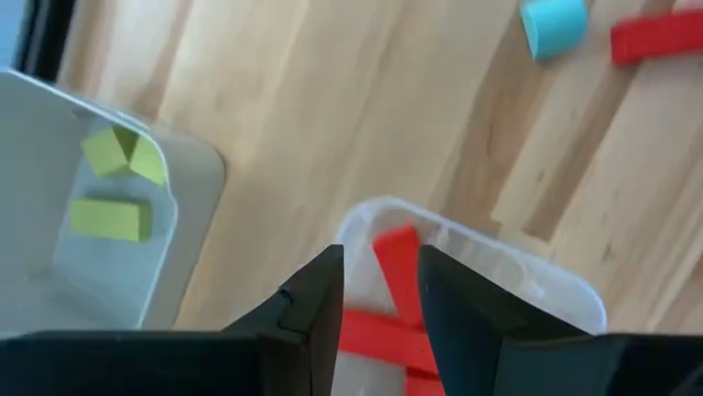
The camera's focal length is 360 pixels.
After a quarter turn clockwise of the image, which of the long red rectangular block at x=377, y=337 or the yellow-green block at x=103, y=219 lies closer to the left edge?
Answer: the long red rectangular block
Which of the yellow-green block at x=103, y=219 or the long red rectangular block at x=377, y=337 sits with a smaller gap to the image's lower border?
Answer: the long red rectangular block
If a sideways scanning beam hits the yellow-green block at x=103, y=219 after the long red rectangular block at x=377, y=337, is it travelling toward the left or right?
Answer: left
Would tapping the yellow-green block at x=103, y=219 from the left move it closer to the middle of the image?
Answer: yes
